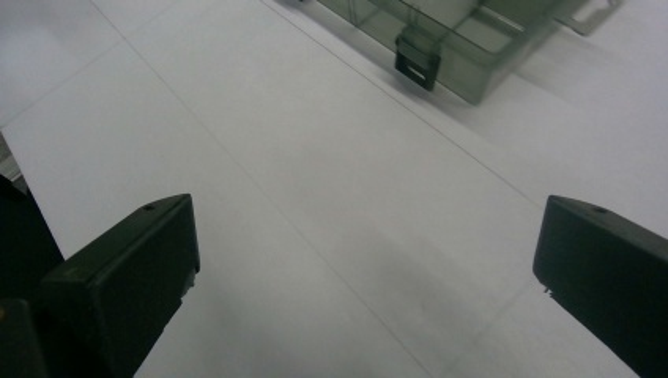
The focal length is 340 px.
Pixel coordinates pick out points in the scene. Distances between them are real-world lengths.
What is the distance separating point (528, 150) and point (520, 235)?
0.046 m

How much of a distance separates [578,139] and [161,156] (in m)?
0.235

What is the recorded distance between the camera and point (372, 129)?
195 mm

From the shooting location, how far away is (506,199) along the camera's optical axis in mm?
169

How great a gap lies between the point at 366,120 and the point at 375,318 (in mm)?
107

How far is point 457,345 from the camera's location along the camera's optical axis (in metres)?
0.148

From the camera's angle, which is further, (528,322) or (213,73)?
(213,73)

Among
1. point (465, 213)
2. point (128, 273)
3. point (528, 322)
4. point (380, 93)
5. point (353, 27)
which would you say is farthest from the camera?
point (353, 27)

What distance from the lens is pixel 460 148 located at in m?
0.182

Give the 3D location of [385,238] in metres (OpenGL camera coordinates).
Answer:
(0.026, -0.025, -0.170)

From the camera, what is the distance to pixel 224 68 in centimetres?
23.1

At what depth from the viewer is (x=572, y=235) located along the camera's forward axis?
7.8 centimetres

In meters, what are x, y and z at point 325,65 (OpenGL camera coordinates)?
(-0.005, 0.079, -0.218)

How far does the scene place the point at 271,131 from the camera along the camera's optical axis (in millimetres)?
205

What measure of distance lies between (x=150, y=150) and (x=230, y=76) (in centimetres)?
7.0

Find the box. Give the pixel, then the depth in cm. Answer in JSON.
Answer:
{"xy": [463, 40], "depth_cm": 15.7}

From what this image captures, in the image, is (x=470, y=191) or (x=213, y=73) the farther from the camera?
(x=213, y=73)

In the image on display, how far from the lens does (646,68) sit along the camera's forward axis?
18.4 centimetres
